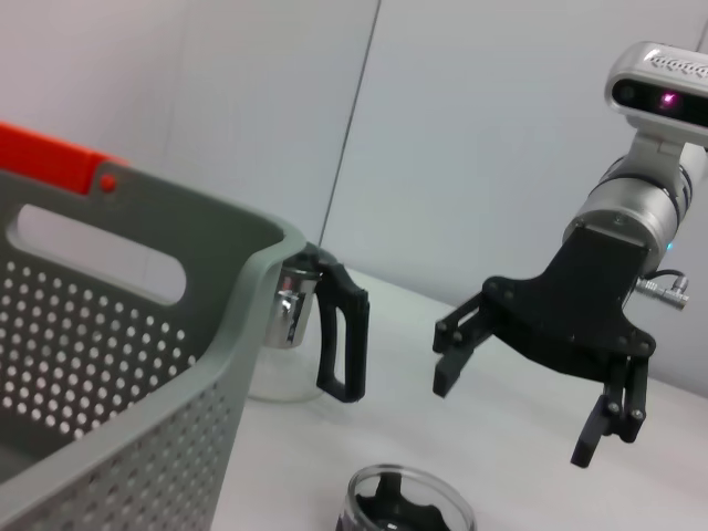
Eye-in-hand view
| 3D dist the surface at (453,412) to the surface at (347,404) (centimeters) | 10.4 |
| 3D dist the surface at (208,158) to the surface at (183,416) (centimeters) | 45.4 |
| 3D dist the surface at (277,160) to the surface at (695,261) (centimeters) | 52.4 |
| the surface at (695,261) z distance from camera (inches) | 32.8 |
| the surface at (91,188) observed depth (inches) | 14.0 |
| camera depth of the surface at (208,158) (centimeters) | 65.7 |
